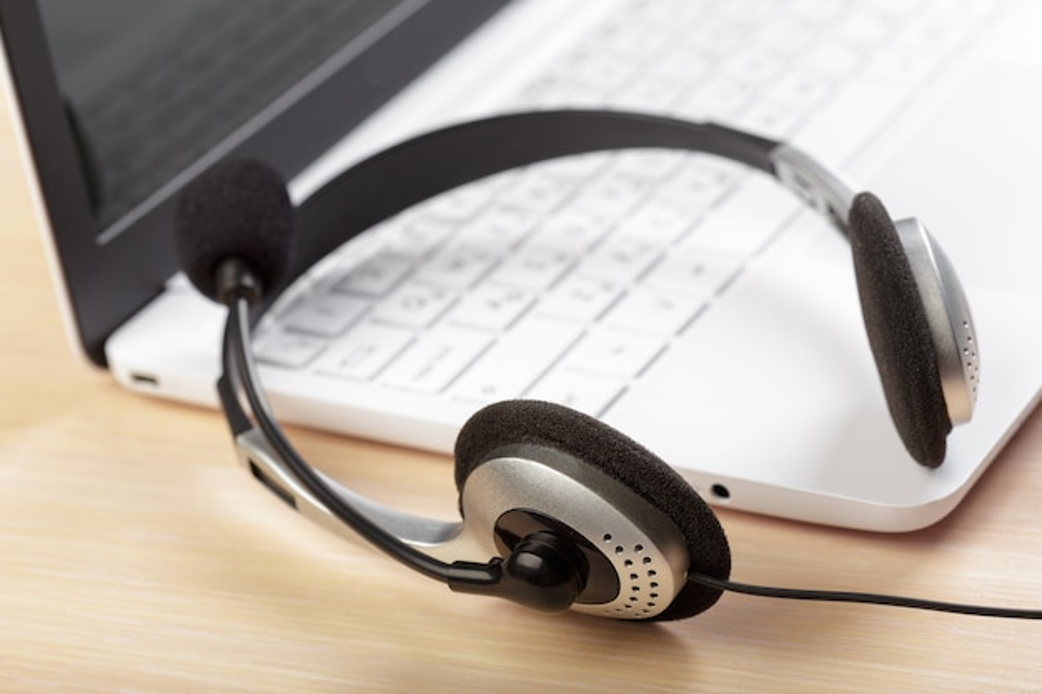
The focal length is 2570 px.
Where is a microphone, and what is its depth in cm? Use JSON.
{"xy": [235, 230], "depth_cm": 58.3}
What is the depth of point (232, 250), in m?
0.583
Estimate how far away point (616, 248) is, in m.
0.635
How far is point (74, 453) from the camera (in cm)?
59.3
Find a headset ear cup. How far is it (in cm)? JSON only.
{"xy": [898, 330], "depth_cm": 51.4}
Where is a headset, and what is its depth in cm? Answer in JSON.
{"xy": [563, 456], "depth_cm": 48.8}
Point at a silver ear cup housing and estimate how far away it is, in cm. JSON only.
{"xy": [588, 518], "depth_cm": 48.7}
